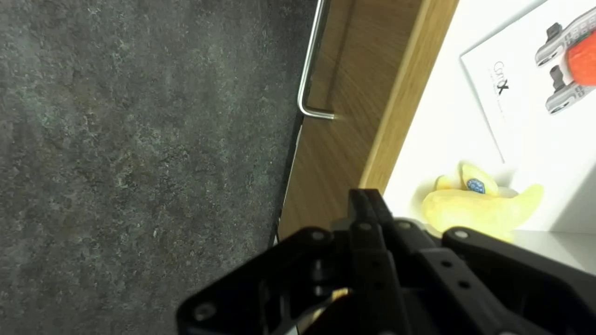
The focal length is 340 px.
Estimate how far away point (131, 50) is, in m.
0.932
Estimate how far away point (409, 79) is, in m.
0.179
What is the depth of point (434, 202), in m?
0.351
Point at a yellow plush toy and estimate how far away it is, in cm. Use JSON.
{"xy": [472, 207], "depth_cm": 34.5}
